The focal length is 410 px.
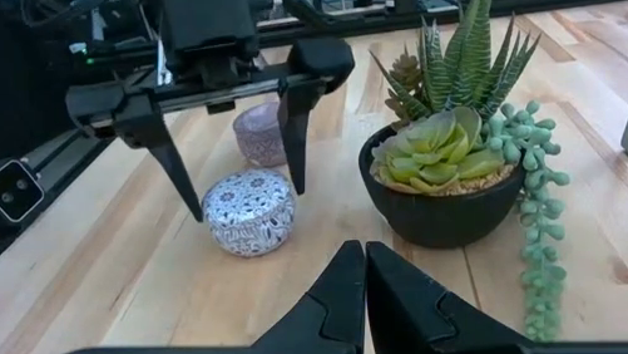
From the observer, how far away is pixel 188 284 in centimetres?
27.5

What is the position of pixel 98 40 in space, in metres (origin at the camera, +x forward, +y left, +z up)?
(0.771, 0.393, 0.248)

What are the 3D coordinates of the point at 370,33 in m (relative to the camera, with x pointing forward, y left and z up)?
(0.658, -0.091, 0.229)

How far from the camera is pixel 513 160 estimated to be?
218 millimetres

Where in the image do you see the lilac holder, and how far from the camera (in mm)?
(262,136), 356 mm

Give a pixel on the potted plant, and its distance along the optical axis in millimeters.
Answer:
[448, 170], 215 millimeters

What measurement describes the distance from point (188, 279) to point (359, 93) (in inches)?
11.67

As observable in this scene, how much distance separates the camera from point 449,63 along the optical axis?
24.6 cm

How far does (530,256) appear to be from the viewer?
0.223m

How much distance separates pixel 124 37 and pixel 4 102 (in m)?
2.046

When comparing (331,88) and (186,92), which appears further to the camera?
(331,88)

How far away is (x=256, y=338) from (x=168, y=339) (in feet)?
0.177

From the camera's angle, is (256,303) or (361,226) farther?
(361,226)

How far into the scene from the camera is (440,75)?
0.812 ft

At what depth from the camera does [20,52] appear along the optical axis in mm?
2365

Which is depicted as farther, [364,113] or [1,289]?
[364,113]

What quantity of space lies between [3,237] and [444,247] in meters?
0.362

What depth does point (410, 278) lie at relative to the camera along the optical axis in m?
0.080

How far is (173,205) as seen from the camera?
14.01 inches
